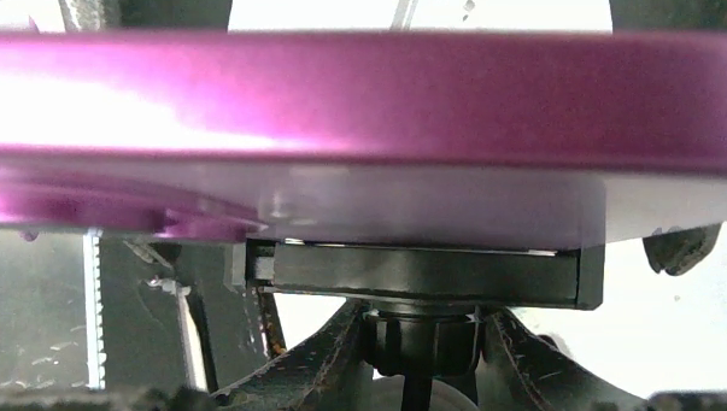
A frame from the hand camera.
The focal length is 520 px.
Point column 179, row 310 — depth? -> Somewhere near 16.8 in.
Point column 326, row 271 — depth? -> Somewhere near 4.7 in.
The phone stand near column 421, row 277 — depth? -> Somewhere near 4.5 in.
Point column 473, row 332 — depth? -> Somewhere near 4.7 in.
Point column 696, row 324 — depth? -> Somewhere near 15.5 in.
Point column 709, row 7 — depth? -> Somewhere near 2.9 in.
